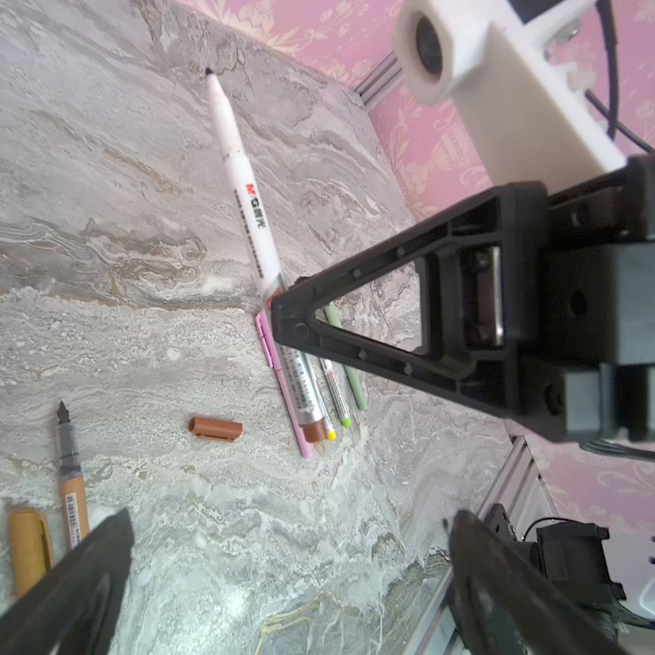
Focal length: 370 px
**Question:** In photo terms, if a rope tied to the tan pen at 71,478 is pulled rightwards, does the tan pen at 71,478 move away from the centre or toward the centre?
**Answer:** toward the centre

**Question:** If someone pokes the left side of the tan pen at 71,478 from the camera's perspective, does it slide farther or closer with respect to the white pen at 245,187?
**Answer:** closer

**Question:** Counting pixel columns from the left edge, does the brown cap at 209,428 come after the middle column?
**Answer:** no

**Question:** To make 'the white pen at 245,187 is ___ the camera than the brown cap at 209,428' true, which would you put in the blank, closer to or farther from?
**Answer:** closer to

